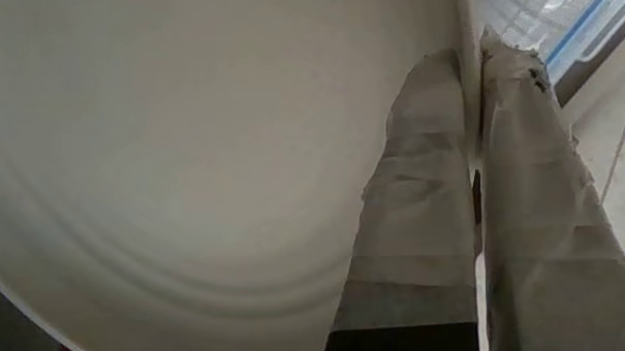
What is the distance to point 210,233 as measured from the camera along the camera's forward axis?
20.8 cm

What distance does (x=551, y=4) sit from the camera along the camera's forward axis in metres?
0.343

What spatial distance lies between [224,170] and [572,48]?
0.225 metres

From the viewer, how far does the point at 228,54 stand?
0.628 ft

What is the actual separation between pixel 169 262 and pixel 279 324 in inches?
1.74

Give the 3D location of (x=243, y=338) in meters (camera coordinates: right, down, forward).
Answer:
(-0.018, 0.044, 0.193)

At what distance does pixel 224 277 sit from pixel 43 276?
5.8 cm

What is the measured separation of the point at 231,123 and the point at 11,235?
0.267 feet

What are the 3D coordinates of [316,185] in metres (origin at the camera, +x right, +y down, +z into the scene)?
(0.002, 0.002, 0.187)

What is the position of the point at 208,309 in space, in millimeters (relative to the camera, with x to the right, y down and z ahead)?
(-29, 38, 204)

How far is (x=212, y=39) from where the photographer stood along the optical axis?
193 millimetres

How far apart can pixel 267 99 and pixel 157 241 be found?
0.059 meters

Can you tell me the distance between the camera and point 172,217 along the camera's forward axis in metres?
0.214

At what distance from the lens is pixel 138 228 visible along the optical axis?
21.9 cm

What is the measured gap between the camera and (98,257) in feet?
0.726

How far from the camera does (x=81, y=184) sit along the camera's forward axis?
0.735 feet

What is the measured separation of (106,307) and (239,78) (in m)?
0.080

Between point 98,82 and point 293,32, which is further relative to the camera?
point 98,82

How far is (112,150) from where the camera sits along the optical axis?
0.219 metres
